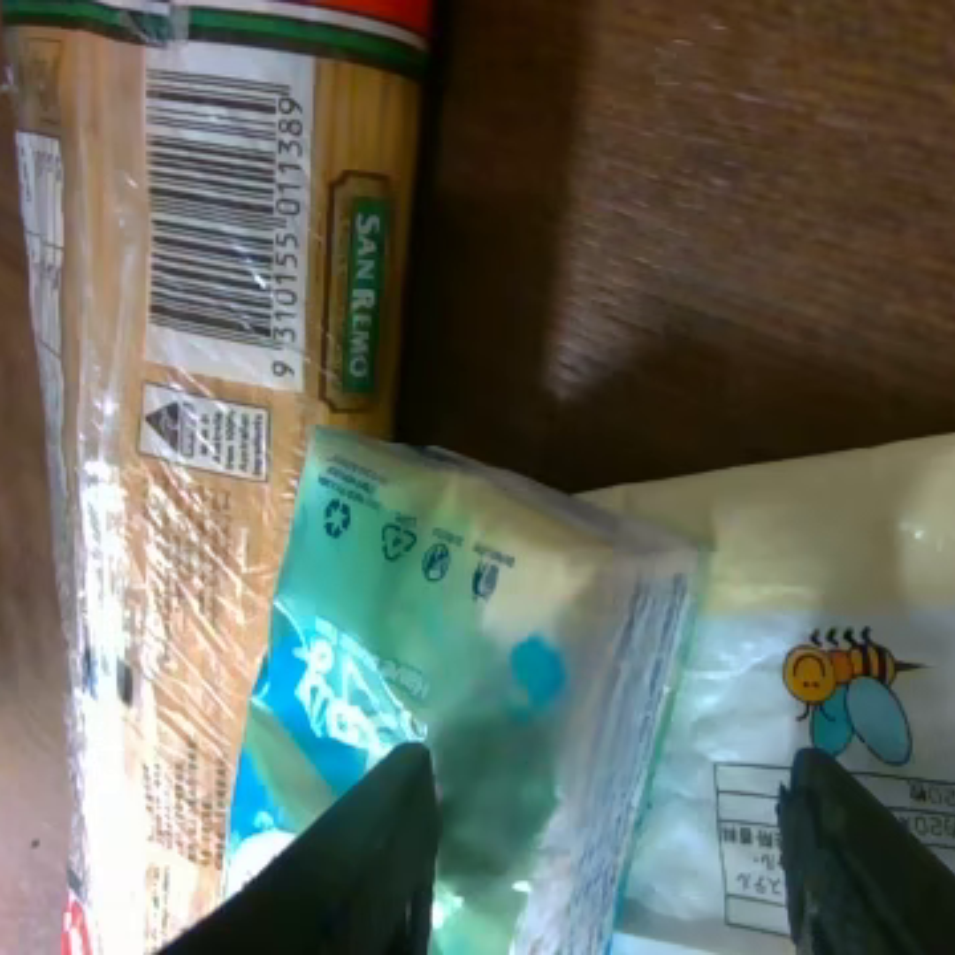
the teal packet less than 0.05 metres from the end effector fingertips
yep
